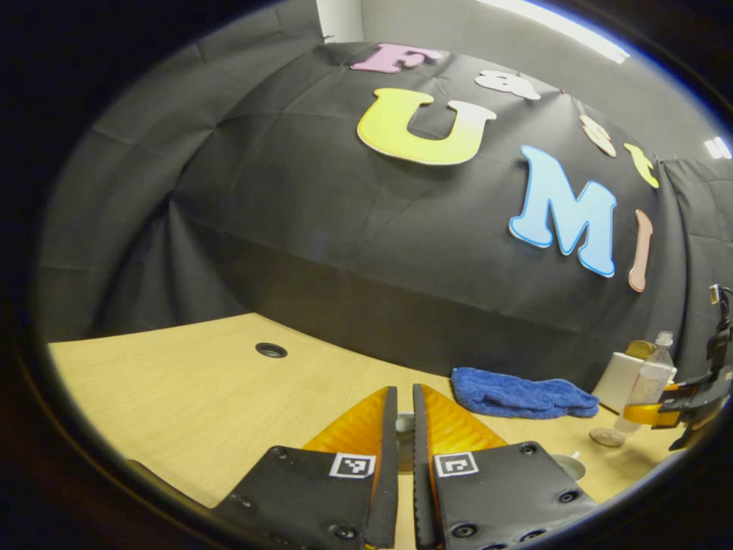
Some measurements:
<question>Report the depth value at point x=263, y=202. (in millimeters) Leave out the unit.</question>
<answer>527</answer>
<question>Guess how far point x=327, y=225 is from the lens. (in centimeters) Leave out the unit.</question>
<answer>51.6</answer>
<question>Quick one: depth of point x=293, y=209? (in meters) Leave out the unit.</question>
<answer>0.522</answer>
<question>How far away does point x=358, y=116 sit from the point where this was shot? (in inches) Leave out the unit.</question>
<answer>20.4</answer>
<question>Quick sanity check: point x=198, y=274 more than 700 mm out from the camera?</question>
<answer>no</answer>
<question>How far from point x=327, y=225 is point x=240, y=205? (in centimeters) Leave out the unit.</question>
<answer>24.3</answer>
